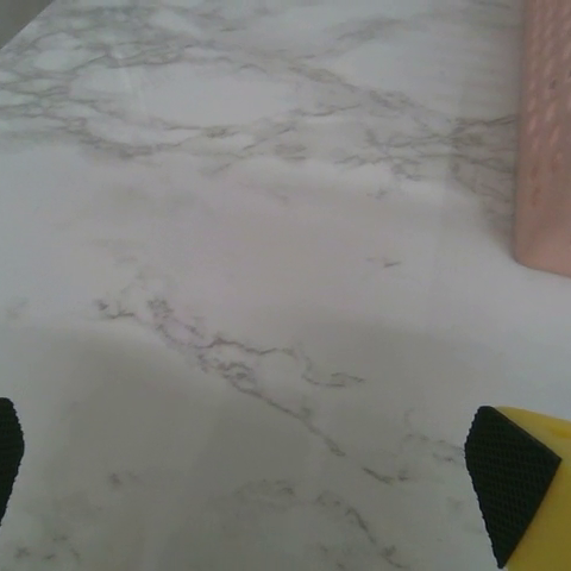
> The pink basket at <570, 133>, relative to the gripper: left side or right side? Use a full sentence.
With the gripper as reference, the pink basket at <570, 133> sits to the right.
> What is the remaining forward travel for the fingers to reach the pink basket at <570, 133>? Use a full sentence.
Only counting the approach direction, the pink basket at <570, 133> is forward of the fingertip plane by 0.085 m.
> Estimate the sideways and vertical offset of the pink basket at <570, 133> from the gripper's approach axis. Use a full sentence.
To line the gripper up with the pink basket at <570, 133> in its own frame, it should move 0.103 m to the right and 0.043 m up.
